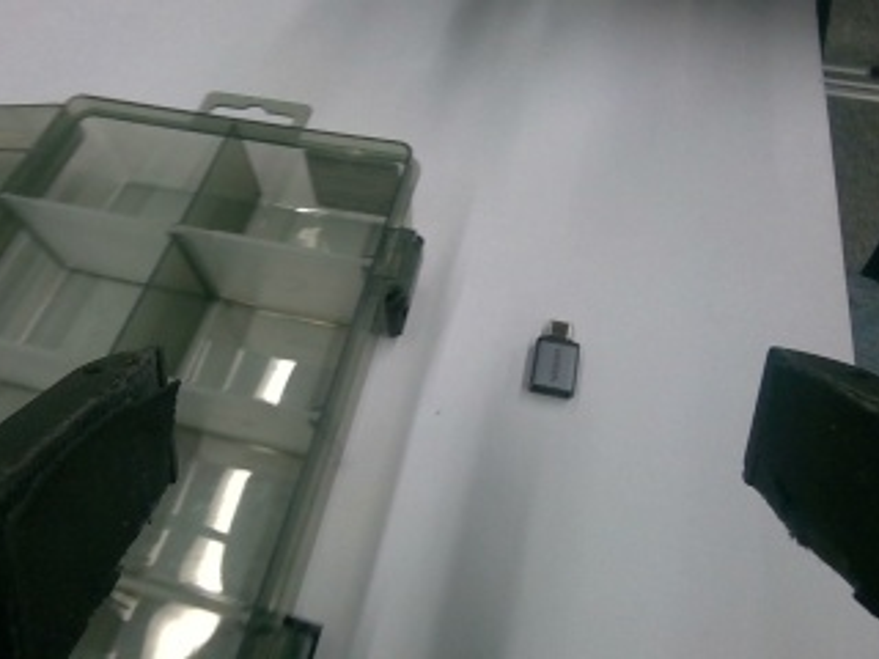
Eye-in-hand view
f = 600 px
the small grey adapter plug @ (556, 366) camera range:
0.191 m.
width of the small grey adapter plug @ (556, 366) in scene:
0.015 m.
